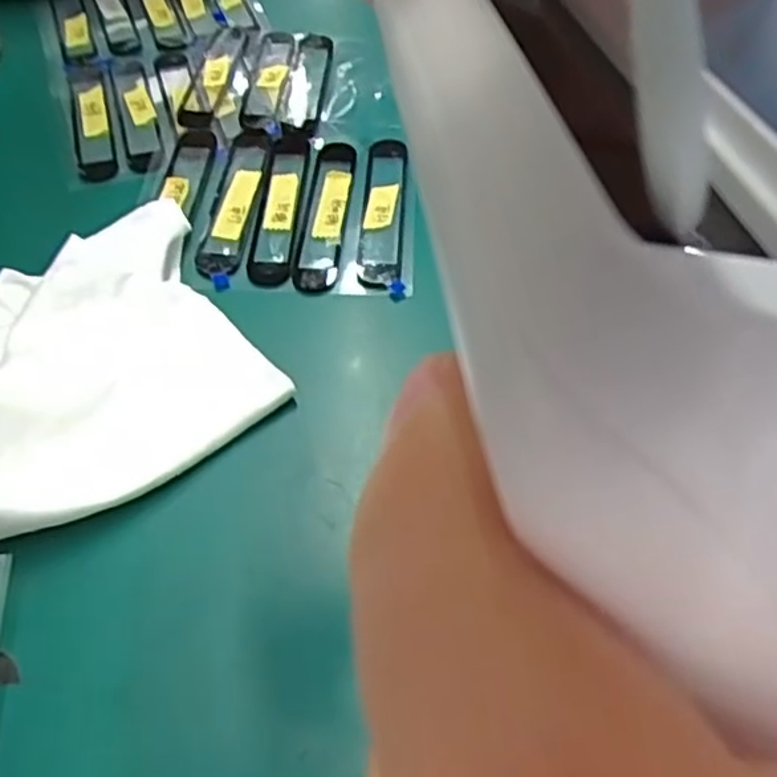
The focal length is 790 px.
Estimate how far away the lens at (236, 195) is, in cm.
29.6
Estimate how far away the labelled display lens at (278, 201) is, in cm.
29.1
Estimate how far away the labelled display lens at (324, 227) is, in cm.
29.1
